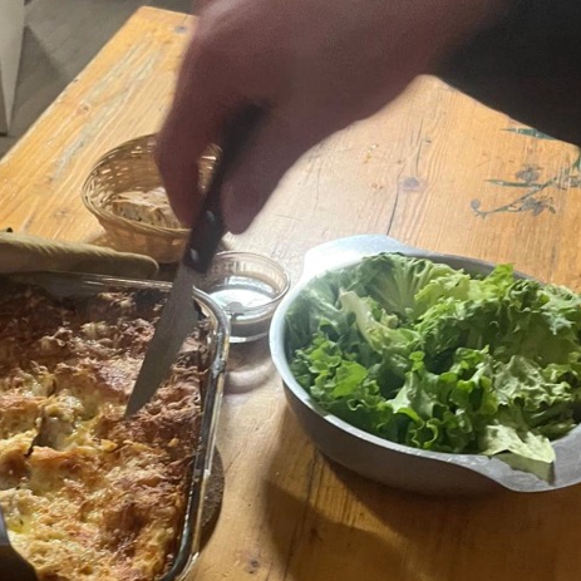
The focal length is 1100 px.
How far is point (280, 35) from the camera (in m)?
0.521
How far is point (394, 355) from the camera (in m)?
0.771
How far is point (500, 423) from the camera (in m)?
0.727
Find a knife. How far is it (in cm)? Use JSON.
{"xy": [192, 270], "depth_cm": 68.9}
